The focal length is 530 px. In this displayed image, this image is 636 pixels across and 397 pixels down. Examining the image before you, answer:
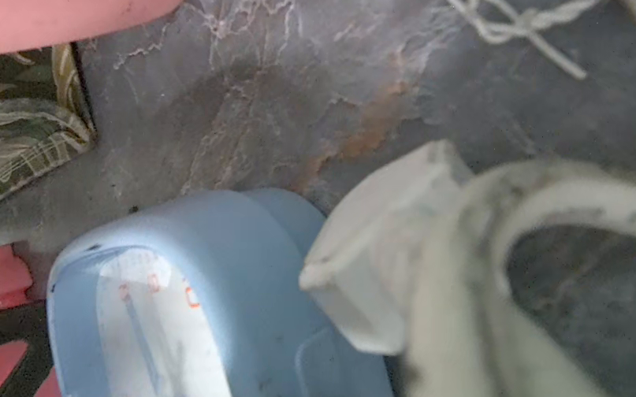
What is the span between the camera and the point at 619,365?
91 mm

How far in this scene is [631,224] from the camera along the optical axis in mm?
81

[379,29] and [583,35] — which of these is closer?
[583,35]

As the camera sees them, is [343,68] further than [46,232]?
No

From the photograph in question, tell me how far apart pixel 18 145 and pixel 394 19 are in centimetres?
17.4

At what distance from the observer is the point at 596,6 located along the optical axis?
0.080 m

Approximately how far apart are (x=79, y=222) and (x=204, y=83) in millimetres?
103

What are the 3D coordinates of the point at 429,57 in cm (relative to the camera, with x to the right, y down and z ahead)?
(2.1, -2.5, 10.0)

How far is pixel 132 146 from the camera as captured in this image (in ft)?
0.584

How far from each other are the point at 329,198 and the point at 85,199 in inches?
5.08

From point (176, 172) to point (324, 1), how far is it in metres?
0.075

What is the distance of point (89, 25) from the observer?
126 mm

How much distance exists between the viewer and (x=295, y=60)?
0.400 ft

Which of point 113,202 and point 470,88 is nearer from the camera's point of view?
point 470,88

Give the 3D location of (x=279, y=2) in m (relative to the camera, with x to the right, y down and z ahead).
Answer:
(-0.010, -0.044, 0.122)

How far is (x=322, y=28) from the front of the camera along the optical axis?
115mm

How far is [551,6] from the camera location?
0.084m

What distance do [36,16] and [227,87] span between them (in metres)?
0.049

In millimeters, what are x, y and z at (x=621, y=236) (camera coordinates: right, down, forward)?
(47, 5, 86)

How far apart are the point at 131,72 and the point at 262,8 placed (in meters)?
0.066

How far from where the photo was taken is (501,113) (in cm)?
9.3

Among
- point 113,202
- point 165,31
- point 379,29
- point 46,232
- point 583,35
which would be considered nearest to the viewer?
point 583,35

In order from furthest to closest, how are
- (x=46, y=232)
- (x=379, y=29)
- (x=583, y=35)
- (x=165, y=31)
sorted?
(x=46, y=232)
(x=165, y=31)
(x=379, y=29)
(x=583, y=35)
